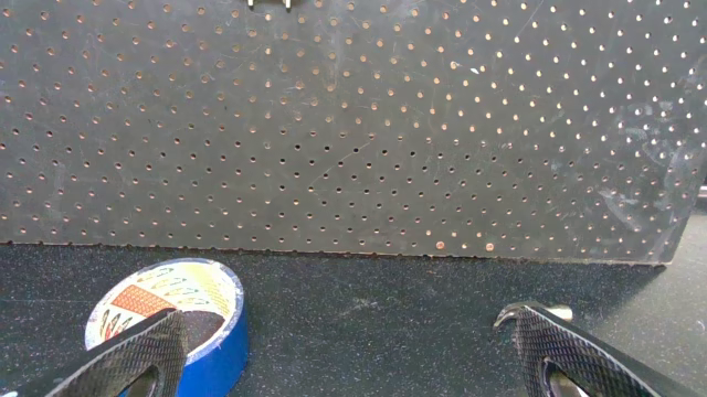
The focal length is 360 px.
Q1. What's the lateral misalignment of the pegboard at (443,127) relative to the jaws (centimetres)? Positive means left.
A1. -7.6

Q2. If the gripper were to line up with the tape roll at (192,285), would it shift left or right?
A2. left

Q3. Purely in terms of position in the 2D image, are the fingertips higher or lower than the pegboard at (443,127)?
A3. lower

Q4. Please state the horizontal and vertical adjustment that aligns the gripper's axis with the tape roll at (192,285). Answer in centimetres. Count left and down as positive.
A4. 12.1, 10.8

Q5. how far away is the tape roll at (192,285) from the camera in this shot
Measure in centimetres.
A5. 26.8

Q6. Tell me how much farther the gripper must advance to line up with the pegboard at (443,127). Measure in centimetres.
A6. 23.9

